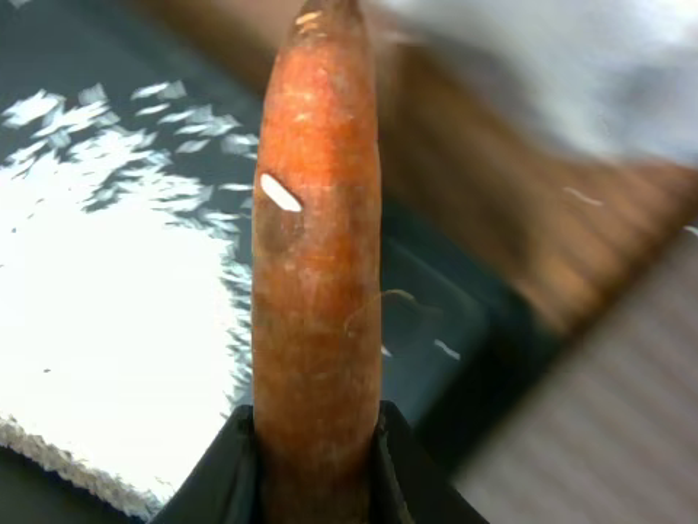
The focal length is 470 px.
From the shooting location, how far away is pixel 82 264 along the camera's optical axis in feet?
0.599

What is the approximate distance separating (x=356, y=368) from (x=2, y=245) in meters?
0.174

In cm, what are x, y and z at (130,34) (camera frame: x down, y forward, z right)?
(-8.7, 17.3, -8.4)

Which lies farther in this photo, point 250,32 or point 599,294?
point 599,294

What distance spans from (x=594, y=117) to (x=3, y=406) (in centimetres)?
27.1

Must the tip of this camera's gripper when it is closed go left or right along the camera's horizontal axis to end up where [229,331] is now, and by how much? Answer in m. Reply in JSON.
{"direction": "left", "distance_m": 0.041}

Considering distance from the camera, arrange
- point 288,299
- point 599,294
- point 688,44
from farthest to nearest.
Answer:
point 599,294
point 688,44
point 288,299

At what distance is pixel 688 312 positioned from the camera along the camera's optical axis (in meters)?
0.221

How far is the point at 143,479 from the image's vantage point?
20.0 centimetres

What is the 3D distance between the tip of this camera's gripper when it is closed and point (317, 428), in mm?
20

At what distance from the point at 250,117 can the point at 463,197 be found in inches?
3.68

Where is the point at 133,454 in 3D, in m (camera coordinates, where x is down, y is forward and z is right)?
(0.084, 0.197, -0.094)

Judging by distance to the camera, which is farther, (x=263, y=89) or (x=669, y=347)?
(x=669, y=347)

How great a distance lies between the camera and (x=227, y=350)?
0.196m

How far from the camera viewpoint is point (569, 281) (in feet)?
0.706

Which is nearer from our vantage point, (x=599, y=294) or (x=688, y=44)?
(x=688, y=44)

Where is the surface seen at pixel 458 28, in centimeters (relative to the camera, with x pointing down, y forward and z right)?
(-9.0, 18.5, 4.2)

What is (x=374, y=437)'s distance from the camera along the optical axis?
0.080 metres

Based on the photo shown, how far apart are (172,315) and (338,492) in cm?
13.4

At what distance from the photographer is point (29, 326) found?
0.183m

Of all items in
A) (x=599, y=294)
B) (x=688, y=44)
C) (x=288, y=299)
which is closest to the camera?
(x=288, y=299)

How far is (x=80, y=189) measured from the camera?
178 millimetres

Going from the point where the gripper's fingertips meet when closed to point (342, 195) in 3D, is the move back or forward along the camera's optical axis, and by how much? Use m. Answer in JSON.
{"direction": "back", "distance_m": 0.018}

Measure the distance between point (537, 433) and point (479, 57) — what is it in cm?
16.4

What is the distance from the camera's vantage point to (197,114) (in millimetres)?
181

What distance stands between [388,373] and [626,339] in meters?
0.107

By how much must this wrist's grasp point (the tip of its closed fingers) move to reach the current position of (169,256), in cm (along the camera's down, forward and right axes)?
(-3.6, 9.2, -6.4)
